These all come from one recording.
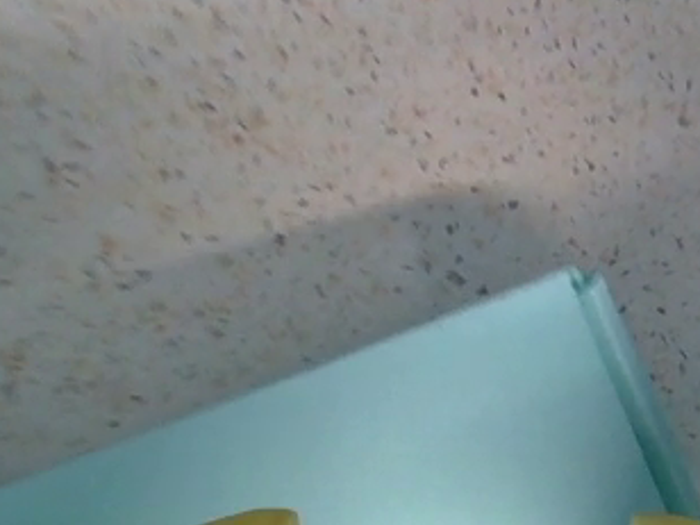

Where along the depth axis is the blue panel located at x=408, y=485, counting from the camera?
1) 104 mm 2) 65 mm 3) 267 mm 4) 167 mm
4) 167 mm
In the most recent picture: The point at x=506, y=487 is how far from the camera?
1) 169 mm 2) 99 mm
1) 169 mm
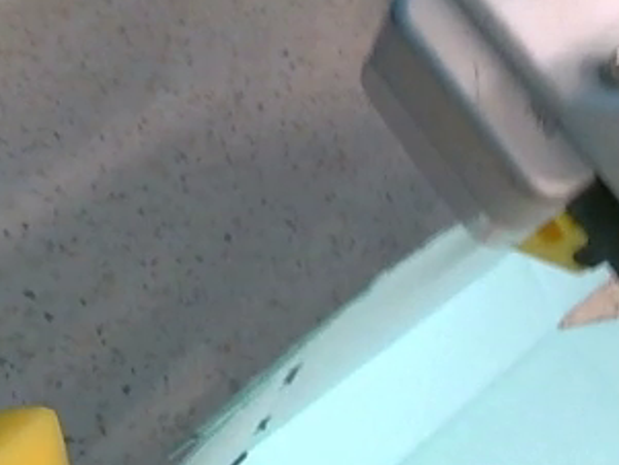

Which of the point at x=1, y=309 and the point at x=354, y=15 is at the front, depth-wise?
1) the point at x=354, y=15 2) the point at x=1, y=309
2) the point at x=1, y=309
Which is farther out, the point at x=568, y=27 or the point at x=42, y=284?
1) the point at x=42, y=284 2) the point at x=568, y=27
1) the point at x=42, y=284
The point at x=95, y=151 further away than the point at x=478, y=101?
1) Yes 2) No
1) Yes
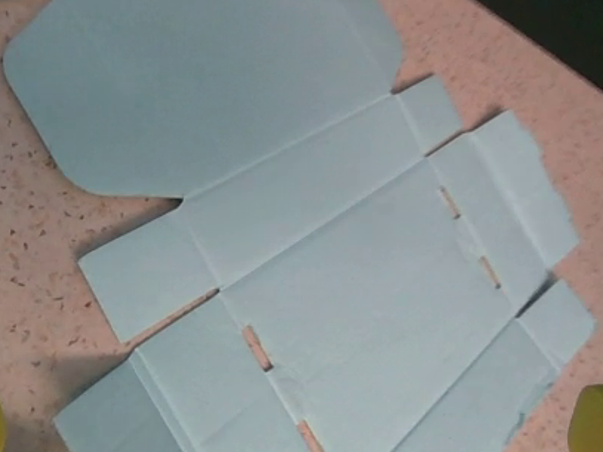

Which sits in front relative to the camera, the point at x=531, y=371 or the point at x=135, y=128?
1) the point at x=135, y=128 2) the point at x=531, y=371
1) the point at x=135, y=128
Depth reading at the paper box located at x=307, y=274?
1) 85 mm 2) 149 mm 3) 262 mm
3) 262 mm
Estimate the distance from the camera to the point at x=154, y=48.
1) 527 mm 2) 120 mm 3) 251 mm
3) 251 mm
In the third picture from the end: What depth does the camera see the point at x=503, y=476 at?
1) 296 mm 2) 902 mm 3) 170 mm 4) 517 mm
3) 170 mm
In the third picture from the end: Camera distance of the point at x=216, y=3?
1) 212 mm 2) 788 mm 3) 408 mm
1) 212 mm
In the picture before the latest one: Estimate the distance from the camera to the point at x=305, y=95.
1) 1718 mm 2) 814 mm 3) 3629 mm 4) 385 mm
4) 385 mm
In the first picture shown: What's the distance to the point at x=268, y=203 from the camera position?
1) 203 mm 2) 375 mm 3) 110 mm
1) 203 mm
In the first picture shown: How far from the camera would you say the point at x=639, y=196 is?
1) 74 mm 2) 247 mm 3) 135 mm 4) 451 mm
2) 247 mm
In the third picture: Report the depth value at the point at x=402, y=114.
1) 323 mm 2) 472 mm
1) 323 mm
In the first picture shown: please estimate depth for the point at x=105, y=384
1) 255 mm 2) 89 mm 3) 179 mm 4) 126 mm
3) 179 mm
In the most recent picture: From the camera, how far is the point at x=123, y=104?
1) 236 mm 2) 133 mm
1) 236 mm
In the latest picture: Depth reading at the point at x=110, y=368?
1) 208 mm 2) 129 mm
1) 208 mm
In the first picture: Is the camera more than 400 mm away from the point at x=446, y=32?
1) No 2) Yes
1) No
